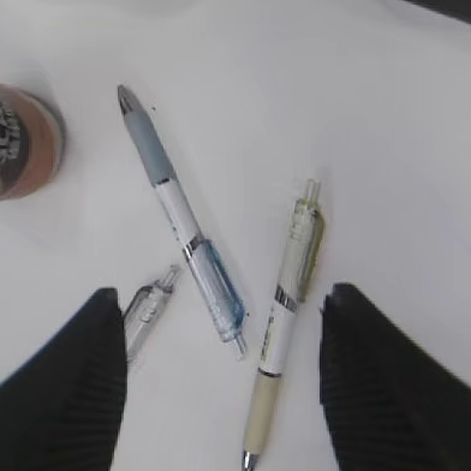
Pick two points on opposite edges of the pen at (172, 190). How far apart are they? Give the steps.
True span ≈ 14.6 cm
Edges: (127, 88), (244, 350)
Span in pixels = √((244 - 127)² + (350 - 88)²) = 287 px
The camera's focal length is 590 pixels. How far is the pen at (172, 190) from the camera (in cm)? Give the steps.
Distance from the camera = focal length × true span / span in pixels = 590 × 14.6 / 287 = 30.0 cm
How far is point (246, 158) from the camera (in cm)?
29.6
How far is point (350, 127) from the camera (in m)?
0.286
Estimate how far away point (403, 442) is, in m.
0.074
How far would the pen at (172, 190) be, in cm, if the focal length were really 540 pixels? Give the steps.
Distance from the camera = focal length × true span / span in pixels = 540 × 14.6 / 287 = 27.5 cm
